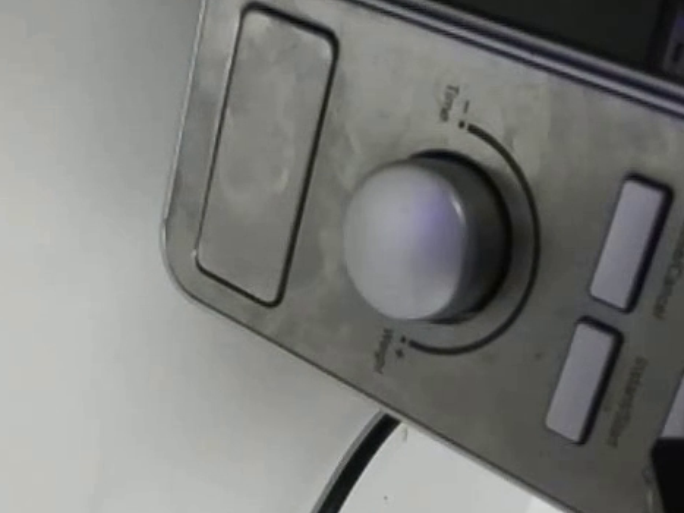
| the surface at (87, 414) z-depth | 26.5 centimeters |
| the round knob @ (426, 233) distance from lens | 18.2 centimeters |
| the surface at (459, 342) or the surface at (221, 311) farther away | the surface at (221, 311) |
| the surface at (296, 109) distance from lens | 21.4 centimeters |
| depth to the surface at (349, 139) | 20.6 centimeters |
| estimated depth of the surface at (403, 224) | 18.5 centimeters |
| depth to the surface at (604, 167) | 17.1 centimeters |
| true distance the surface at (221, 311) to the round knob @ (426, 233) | 6.8 centimeters |
